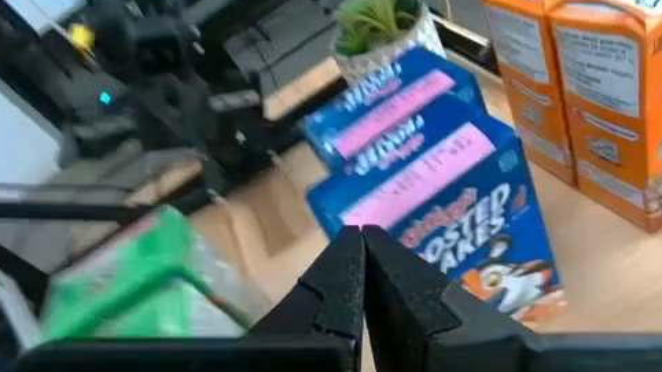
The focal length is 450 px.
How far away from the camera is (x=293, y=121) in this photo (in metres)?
0.716

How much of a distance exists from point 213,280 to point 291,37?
3.091m

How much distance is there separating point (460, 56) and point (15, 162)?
3363 mm

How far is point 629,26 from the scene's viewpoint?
15.2 centimetres

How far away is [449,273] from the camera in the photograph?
0.558ft

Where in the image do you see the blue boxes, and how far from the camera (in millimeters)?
(433, 180), 147 millimeters

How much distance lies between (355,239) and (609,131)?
6.21 inches

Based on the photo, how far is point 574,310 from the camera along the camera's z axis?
218mm

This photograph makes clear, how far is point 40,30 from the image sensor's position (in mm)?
2763

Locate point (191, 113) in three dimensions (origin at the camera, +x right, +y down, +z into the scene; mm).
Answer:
(-131, -68, 414)

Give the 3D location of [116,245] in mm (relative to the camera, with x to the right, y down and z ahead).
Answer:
(-98, 27, 201)

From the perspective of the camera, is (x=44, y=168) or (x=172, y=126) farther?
(x=44, y=168)

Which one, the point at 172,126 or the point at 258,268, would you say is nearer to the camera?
the point at 172,126

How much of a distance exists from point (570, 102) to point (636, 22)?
58 mm

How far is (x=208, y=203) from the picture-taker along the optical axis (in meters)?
0.692

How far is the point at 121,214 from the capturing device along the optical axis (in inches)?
25.96

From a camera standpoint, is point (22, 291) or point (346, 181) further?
point (22, 291)

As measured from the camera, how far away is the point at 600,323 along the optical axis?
0.689 ft
